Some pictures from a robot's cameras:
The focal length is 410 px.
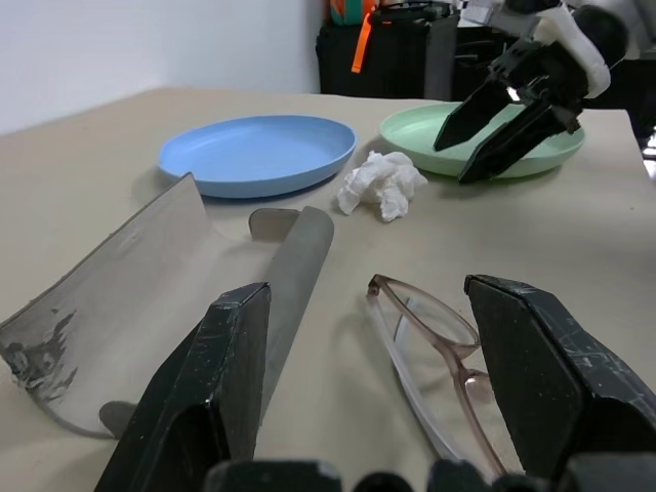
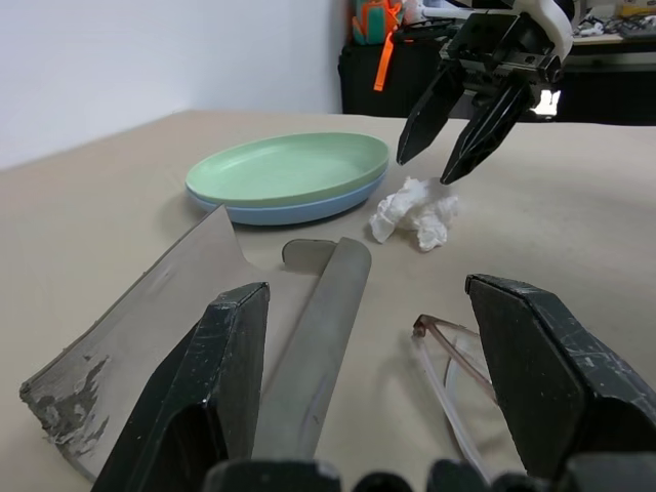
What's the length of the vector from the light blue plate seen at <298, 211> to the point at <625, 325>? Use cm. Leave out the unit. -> 21.2
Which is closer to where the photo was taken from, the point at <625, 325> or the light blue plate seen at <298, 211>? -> point at <625, 325>
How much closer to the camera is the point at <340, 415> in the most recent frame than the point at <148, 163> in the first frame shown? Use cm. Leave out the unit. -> 24.0
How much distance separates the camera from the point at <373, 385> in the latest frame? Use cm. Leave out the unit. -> 18.3
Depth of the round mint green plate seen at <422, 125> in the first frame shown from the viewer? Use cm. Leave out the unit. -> 46.4
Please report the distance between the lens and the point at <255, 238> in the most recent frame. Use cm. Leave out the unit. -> 30.7
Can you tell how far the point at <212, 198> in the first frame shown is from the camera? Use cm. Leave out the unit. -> 33.2
